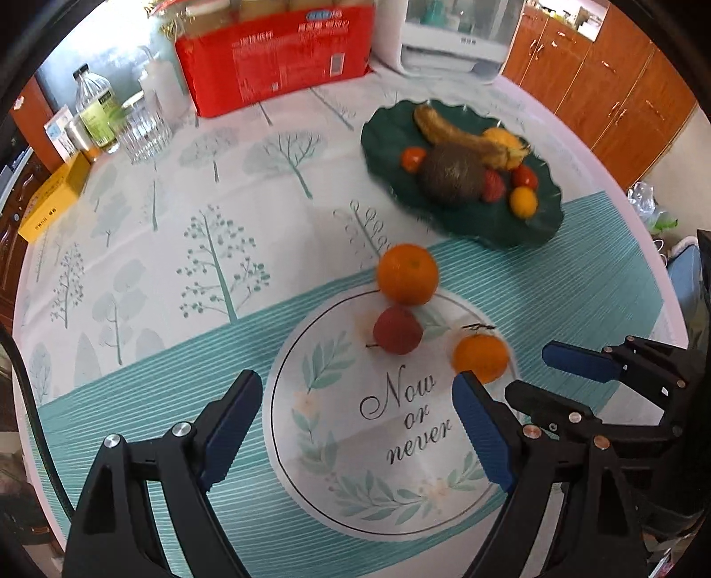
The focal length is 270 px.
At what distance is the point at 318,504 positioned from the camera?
0.506 feet

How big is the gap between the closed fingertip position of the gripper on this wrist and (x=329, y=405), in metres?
0.066

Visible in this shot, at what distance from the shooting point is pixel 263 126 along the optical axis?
0.287 meters

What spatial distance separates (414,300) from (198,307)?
0.172 metres

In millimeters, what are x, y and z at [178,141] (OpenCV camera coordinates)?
(-252, -229, 282)

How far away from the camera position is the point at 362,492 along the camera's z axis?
0.159m

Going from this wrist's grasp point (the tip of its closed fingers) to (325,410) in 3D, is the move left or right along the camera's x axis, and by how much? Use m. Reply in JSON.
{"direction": "left", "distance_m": 0.019}

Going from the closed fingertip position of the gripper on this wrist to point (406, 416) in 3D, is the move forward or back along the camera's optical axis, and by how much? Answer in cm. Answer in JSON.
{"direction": "forward", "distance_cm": 4.9}

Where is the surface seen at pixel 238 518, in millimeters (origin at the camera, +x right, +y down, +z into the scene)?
(-87, 164, 144)

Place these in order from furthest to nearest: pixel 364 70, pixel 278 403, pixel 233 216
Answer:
pixel 364 70 → pixel 233 216 → pixel 278 403

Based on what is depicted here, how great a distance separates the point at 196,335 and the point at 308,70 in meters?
0.387

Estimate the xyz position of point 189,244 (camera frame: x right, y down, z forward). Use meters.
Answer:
(-0.156, -0.054, 0.221)

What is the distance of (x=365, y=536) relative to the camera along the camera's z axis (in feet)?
0.477

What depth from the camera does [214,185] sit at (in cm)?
24.7

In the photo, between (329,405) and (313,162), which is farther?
(313,162)

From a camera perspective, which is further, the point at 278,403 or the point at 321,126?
the point at 321,126

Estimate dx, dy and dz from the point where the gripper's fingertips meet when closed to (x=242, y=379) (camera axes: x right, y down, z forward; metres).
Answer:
(-0.046, -0.003, -0.028)

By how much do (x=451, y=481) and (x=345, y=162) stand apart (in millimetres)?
310

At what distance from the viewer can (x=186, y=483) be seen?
0.159 ft

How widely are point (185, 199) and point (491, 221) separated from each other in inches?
12.59

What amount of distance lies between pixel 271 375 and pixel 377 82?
0.456 meters

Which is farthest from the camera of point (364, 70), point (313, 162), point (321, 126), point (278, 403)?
point (364, 70)

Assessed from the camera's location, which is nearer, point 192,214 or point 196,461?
point 196,461

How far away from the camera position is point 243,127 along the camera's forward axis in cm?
28.8

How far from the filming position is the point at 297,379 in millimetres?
187

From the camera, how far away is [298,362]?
191 millimetres

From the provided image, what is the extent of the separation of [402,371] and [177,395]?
0.177 metres
